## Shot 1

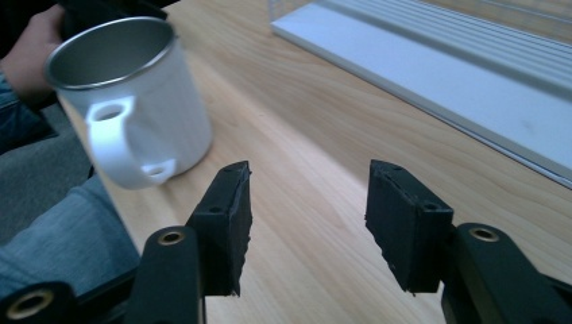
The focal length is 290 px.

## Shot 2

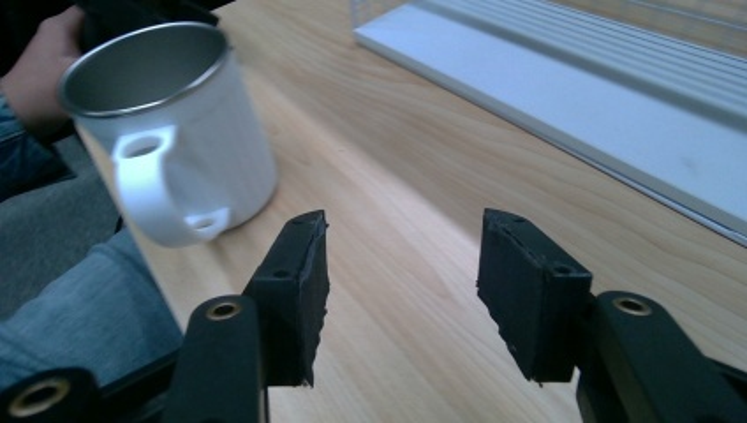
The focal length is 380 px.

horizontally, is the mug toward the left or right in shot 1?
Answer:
left
